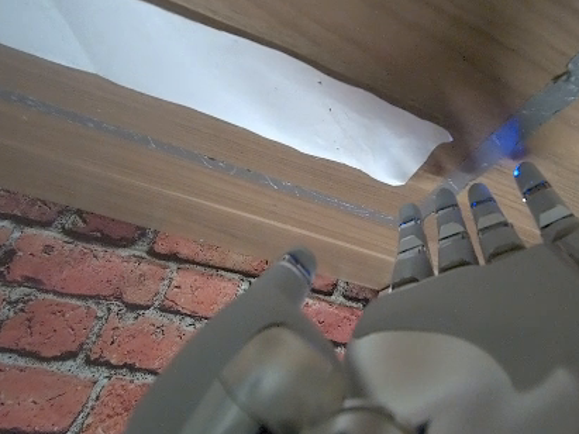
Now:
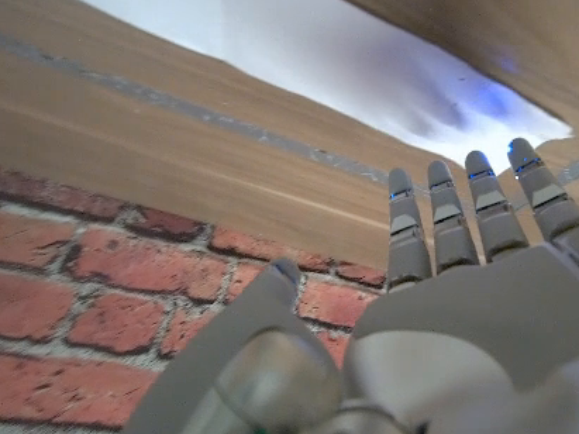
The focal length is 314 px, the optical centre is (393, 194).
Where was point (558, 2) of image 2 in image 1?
[350, 5]
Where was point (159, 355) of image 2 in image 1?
[87, 361]
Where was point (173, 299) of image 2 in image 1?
[107, 304]
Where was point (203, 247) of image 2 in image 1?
[143, 252]
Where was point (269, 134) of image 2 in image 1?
[155, 141]
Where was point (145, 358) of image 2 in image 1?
[72, 364]
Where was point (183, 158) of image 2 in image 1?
[92, 164]
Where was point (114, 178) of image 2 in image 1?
[42, 183]
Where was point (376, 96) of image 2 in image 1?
[231, 103]
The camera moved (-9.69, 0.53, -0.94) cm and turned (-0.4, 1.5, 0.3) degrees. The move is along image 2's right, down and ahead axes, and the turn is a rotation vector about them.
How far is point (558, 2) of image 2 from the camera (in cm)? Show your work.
Match in image 1: (350, 5)
Lens distortion: small, but non-square pixels can throw off triangulation
Estimated depth ≈ 14.2 cm
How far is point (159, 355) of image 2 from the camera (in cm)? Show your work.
Match in image 1: (87, 361)
Lens distortion: small, but non-square pixels can throw off triangulation
Estimated depth ≈ 38.5 cm
